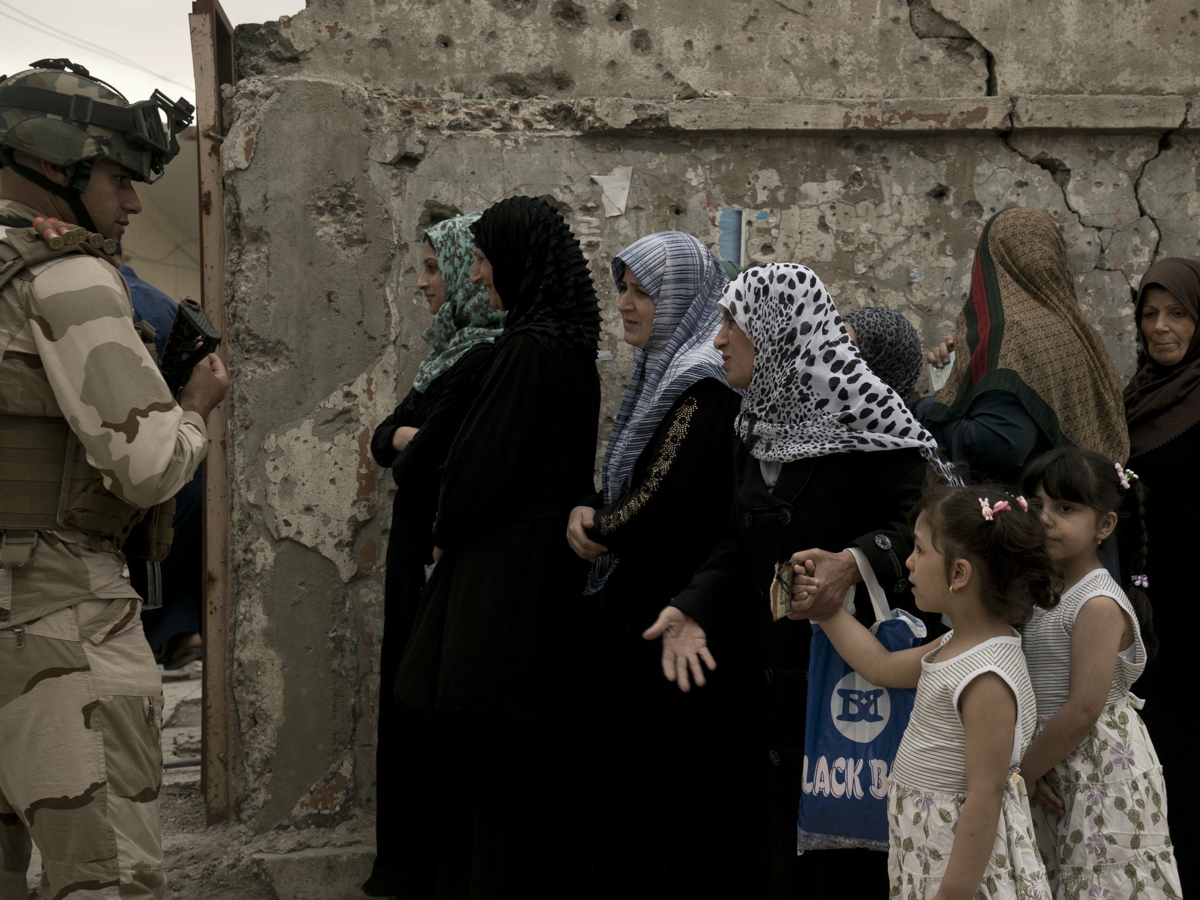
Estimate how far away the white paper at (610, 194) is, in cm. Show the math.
Opposite edges: (616, 166), (616, 216)
Real size ≈ 16.6 cm
Size in pixels = 216 − 166 = 50 px
Focal length ≈ 1020 px
Depth = focal length × real size / size in pixels = 1020 × 16.6 / 50 = 338.6 cm
